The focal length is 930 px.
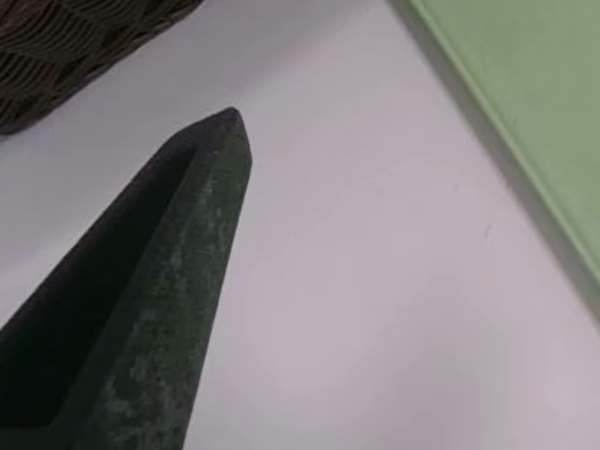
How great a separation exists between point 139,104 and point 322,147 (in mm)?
79

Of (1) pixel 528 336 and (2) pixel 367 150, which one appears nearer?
(1) pixel 528 336

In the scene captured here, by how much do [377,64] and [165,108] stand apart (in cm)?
8.6

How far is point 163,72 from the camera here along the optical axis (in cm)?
38.5

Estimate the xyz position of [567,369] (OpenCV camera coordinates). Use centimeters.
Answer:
(8.8, 4.8, 29.7)

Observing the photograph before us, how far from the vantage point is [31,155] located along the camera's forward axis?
0.396 meters

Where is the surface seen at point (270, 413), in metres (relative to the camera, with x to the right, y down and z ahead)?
(-0.008, 0.064, 0.332)

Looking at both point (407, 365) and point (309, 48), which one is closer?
point (407, 365)

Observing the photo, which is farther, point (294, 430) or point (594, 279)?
point (294, 430)

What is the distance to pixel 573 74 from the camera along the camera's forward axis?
0.319 m

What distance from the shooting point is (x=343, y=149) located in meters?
0.348

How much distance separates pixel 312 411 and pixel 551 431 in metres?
0.082

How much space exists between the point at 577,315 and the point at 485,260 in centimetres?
3.7

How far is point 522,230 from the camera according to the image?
0.314m

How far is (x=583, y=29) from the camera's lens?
0.322 meters

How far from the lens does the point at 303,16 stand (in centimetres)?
36.8

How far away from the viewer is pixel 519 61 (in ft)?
1.077
